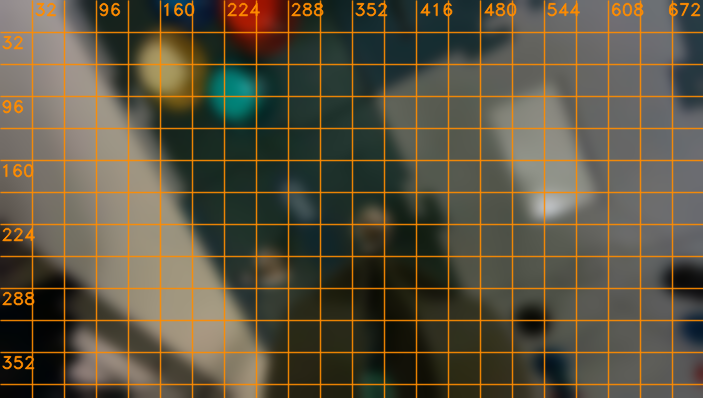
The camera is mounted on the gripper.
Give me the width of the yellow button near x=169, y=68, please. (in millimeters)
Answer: 29 mm
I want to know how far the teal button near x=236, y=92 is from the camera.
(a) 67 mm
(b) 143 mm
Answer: (b) 143 mm
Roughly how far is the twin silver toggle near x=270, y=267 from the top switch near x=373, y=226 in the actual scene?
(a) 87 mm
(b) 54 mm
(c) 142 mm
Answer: (b) 54 mm
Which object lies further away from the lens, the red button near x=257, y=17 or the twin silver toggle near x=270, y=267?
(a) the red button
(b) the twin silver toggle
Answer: (b) the twin silver toggle
